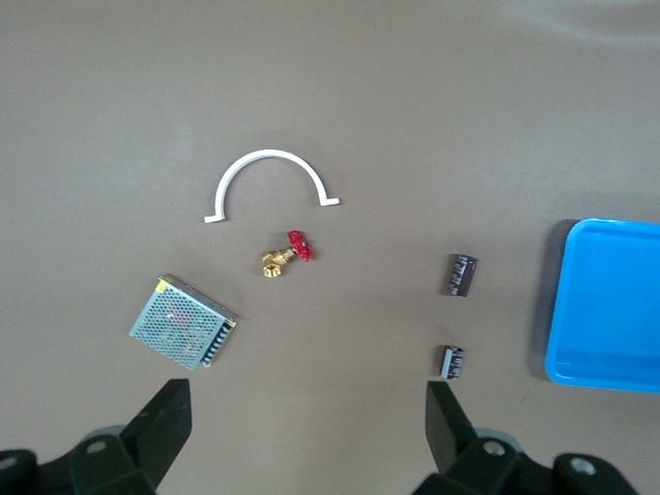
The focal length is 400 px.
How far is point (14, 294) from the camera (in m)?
0.614
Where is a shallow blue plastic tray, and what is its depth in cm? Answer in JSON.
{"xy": [603, 345], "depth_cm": 64.9}
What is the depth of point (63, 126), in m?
0.588
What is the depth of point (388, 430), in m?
0.659
